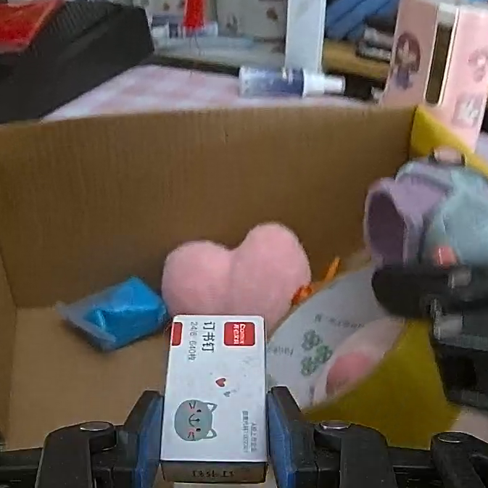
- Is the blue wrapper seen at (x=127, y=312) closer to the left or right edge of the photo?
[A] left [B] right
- A
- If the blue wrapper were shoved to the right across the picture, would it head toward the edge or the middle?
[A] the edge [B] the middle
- B
